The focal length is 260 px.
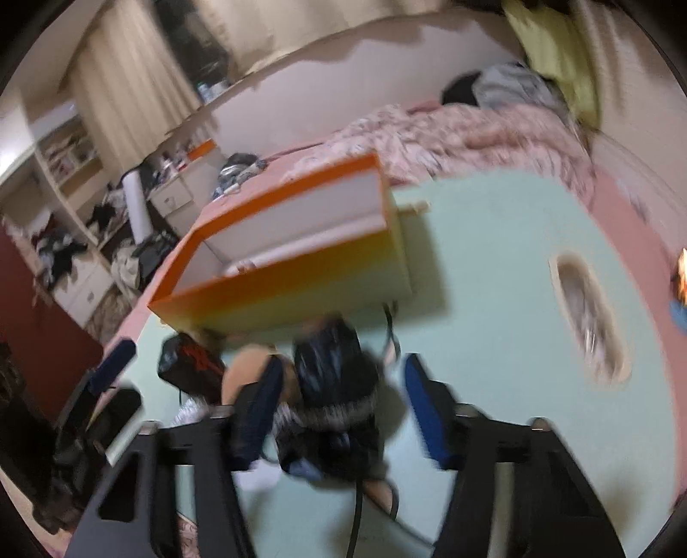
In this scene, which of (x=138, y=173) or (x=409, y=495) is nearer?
(x=409, y=495)

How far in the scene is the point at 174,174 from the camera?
1.272 meters

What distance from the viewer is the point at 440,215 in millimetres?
246

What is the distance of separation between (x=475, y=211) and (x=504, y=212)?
0.030m

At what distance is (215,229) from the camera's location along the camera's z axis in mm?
299

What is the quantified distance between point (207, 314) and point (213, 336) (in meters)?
0.040

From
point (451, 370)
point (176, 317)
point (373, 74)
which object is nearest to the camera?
point (451, 370)

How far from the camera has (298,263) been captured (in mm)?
165

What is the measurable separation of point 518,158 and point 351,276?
21.76 inches

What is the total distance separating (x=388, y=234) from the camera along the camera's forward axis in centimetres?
14.9

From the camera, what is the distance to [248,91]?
3.362 feet

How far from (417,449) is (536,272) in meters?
0.152

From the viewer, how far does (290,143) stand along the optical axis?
49.64 inches

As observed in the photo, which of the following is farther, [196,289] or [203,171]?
[203,171]

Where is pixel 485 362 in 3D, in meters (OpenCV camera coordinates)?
(0.085, 0.044, 0.139)

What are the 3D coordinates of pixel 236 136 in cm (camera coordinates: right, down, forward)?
(-61.3, -85.7, 120.8)

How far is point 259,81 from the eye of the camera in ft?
3.251

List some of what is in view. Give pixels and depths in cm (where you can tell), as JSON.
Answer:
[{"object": "cable", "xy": [356, 515]}, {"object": "black cloth", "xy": [334, 377], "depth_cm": 11.8}]
